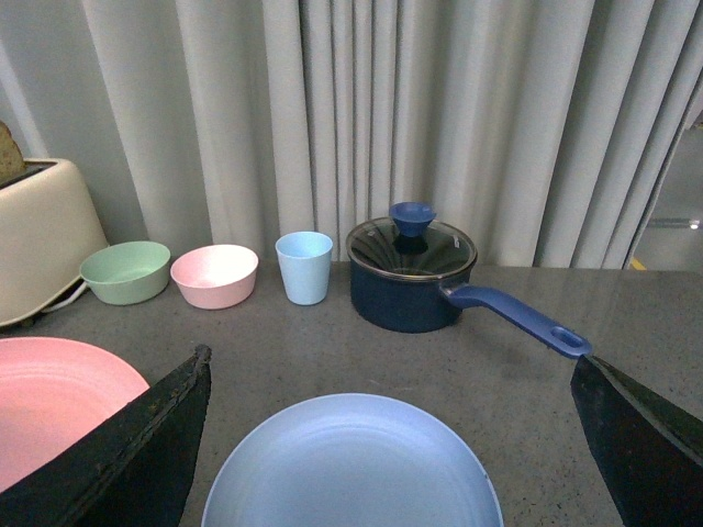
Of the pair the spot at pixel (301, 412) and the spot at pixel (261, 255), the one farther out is the spot at pixel (261, 255).
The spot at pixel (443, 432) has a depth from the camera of 15.4 inches.
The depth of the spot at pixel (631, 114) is 22.5 inches.
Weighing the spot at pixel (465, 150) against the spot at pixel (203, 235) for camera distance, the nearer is the spot at pixel (465, 150).
